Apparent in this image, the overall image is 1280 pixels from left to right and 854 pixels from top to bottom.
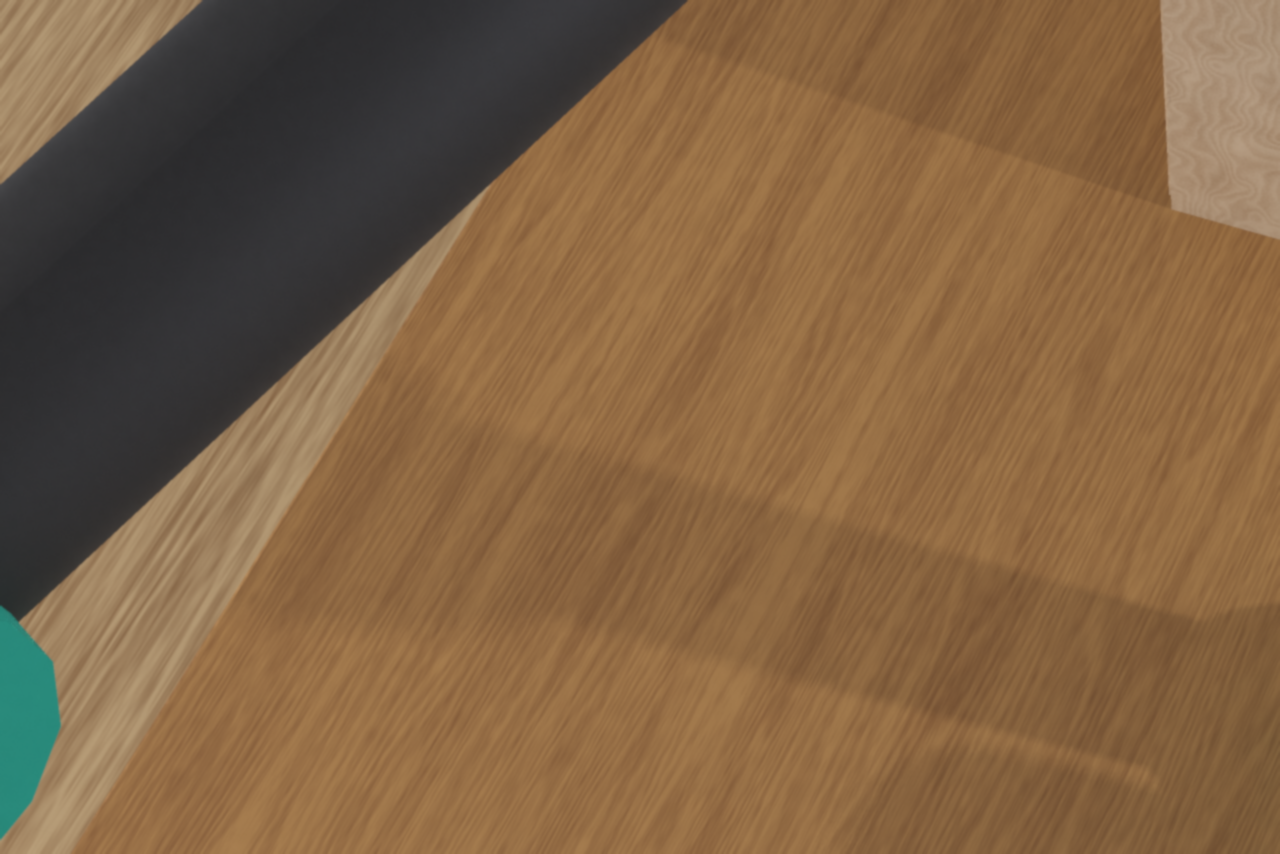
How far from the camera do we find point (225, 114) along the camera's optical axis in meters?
0.58

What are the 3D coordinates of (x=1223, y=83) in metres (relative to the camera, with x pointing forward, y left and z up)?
(1.272, -0.206, 0.121)

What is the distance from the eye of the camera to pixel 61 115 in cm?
244.7

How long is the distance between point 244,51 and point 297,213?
0.092ft

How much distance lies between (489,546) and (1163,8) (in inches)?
12.07

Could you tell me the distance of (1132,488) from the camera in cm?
127.3

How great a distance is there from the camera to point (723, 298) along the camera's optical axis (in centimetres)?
135.0

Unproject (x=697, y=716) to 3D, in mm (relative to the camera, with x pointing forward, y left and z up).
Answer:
(1245, -20, -100)

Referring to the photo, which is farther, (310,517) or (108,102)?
(310,517)

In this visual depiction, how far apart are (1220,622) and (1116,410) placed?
0.10 meters

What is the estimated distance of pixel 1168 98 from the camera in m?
1.29

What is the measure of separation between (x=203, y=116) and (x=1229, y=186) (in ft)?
2.59

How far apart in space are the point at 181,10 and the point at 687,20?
111.3 cm

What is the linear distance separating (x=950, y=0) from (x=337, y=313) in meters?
0.85

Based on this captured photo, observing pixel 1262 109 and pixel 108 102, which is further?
pixel 1262 109

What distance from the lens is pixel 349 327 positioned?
7.552 ft

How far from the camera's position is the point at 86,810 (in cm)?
211.7

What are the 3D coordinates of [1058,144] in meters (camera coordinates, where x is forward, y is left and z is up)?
(1.370, -0.159, 0.108)

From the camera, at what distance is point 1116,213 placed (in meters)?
1.35

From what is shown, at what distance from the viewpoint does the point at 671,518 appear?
1.29 meters
